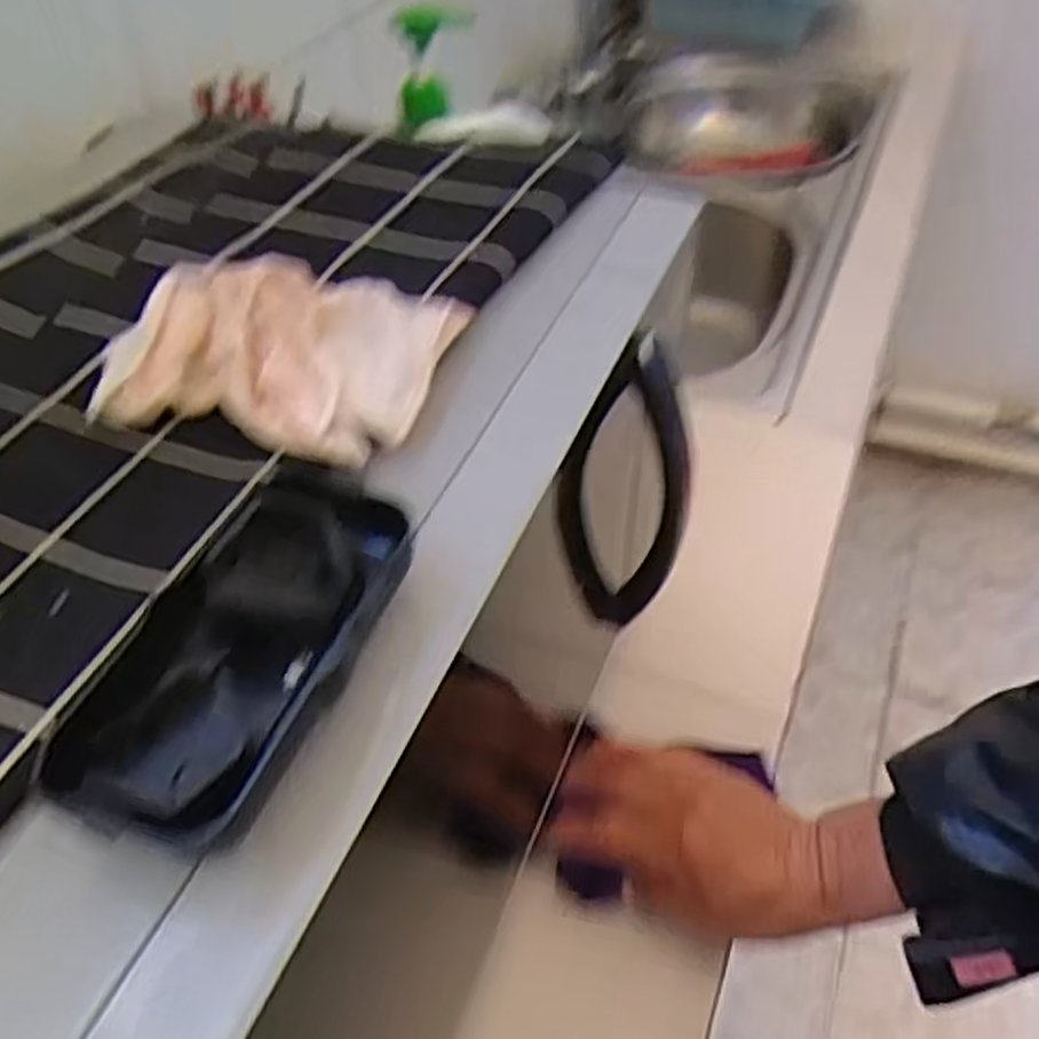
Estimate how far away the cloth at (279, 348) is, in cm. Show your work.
Edges: (110, 343), (426, 399)
Actual span ≈ 11.5 cm
Span in the image = √((426 - 110)² + (399 - 343)²) = 321 px
Focal length ≈ 890 px
Distance = focal length · actual span / span in the image = 890 · 11.5 / 321 = 31.9 cm
